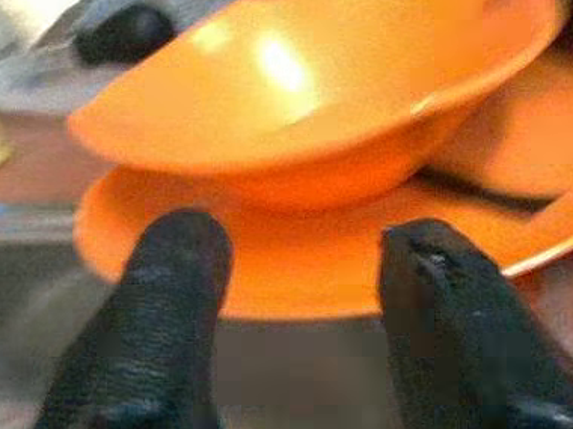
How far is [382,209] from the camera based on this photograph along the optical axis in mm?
242

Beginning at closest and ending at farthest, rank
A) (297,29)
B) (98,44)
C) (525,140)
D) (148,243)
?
(148,243), (525,140), (297,29), (98,44)

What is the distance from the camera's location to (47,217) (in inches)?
13.51

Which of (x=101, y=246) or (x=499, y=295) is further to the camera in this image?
(x=101, y=246)

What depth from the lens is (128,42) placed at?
16.38 inches

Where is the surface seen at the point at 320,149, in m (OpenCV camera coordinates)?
(0.010, -0.019, 0.175)

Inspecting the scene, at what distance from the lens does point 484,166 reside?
25.3 cm

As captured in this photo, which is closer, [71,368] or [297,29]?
[71,368]

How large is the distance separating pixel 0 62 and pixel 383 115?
0.475 meters

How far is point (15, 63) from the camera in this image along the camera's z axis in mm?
500

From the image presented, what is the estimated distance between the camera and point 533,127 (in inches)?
10.37

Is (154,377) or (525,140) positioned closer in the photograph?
(154,377)

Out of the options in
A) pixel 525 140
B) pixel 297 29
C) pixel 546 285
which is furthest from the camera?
pixel 297 29

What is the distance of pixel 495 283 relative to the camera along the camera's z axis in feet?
0.258

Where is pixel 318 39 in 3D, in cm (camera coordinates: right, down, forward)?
(1.7, -9.3, 32.3)

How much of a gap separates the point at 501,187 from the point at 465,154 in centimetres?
2.8

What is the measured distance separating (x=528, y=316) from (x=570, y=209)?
15.0 centimetres

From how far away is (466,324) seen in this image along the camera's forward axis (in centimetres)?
7.2

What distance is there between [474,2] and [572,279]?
0.453 feet

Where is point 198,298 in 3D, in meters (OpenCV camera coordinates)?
(-0.011, 0.010, 0.075)

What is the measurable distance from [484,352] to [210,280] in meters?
0.035

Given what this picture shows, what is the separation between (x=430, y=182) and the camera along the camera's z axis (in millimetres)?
249

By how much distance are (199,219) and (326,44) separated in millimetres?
249
